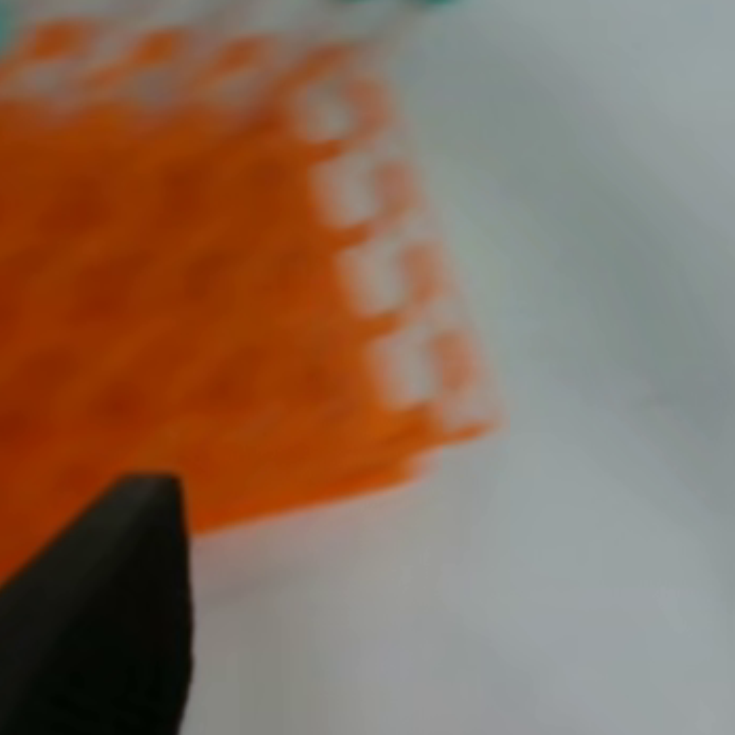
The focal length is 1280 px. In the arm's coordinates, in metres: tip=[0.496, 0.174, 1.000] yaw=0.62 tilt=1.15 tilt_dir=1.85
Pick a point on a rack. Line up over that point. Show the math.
Rack: pixel (85, 284)
Going straight down, the gripper lands: below the image
Gap right in the image ≈ 0.034 m
Gap up in the image ≈ 0.188 m
Image right, in the arm's axes = (cos(yaw), sin(yaw)) = (cos(0.62), sin(0.62)) = (0.814, 0.581)
Image up, in the arm's axes = (-sin(yaw), cos(yaw)) = (-0.581, 0.814)
Move = gap right * image right + gap up * image up = 0.034 * (0.814, 0.581) + 0.188 * (-0.581, 0.814) = (-0.082, 0.173) m
New position = tip + move = (0.496, 0.174) + (-0.082, 0.173) = (0.414, 0.347) m
Distance to move = sqrt((-0.082)^2 + 0.173^2) = 0.191 m
Lined up before moving (within 0.02 m)? 0.191 >= 0.02, so no
